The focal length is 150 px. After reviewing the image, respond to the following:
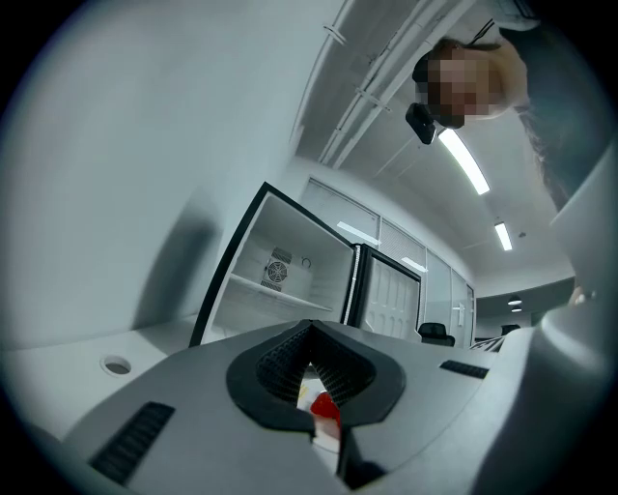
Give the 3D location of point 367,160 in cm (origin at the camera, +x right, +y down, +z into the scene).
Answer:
(103.8, -155.6, 224.1)

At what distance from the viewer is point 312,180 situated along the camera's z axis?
171.0 centimetres

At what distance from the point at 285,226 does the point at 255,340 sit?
18.12 inches

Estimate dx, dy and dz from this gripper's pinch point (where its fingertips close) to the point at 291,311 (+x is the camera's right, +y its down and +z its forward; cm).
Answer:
(-8.1, 21.0, 47.3)

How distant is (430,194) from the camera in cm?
236.2

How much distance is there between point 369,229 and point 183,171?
190.0 centimetres

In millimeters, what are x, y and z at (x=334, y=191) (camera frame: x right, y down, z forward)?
(334, -734, 1782)

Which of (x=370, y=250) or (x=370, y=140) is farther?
(x=370, y=140)

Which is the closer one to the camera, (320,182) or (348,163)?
(320,182)

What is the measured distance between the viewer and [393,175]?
92.31 inches

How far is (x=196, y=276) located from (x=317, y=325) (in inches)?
23.88

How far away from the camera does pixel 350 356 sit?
2.60 inches

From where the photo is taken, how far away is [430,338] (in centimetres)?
122.0

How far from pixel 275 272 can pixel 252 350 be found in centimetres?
51.5

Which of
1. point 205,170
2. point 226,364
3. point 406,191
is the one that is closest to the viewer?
point 226,364

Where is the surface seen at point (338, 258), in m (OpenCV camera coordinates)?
(0.123, 0.039, 0.590)

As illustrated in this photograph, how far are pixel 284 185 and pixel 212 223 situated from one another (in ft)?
3.920

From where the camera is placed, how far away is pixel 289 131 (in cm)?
93.2

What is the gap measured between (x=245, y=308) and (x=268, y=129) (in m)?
0.820

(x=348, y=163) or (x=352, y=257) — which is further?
(x=348, y=163)

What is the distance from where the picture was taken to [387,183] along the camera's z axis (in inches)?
89.16

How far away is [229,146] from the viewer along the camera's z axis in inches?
14.85

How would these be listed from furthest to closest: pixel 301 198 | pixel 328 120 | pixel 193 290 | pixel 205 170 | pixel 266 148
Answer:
pixel 328 120, pixel 301 198, pixel 266 148, pixel 193 290, pixel 205 170

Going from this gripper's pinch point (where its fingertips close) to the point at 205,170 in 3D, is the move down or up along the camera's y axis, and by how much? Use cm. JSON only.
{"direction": "up", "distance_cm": 27.1}

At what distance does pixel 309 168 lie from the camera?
173.6cm

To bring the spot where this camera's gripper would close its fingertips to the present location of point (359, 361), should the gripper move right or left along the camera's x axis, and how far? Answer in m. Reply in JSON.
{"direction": "right", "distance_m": 0.018}

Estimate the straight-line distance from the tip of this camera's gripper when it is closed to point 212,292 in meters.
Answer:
0.262
